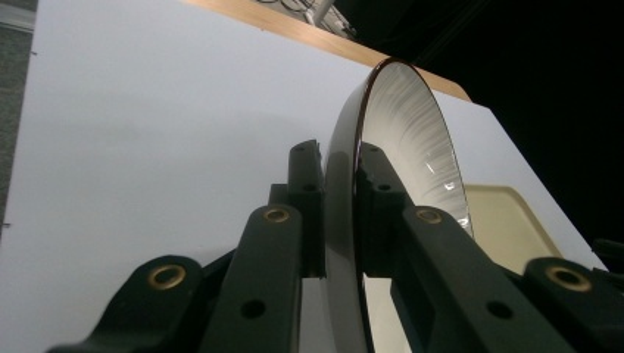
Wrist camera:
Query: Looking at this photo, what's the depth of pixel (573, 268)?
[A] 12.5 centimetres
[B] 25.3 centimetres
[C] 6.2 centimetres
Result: C
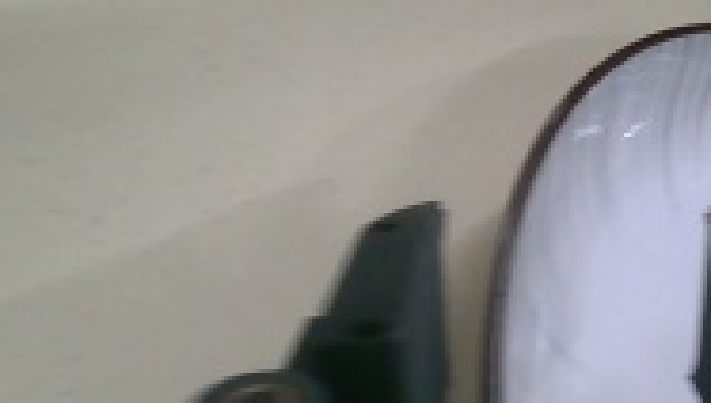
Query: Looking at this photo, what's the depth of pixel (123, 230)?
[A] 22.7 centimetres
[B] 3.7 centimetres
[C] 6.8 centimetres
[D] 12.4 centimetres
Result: D
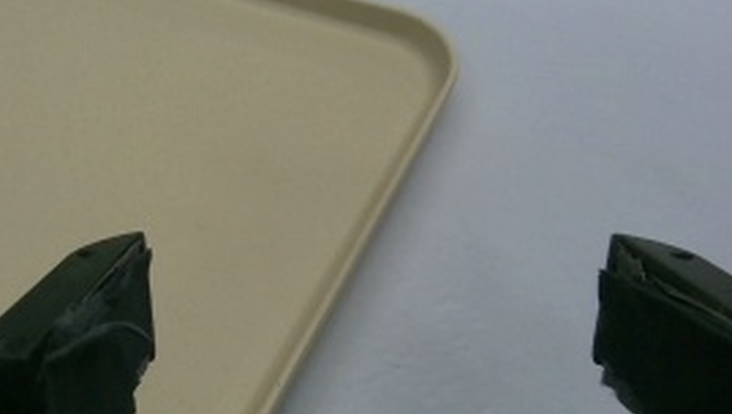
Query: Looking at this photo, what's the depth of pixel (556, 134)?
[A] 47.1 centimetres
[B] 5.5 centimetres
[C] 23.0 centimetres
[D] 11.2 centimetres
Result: C
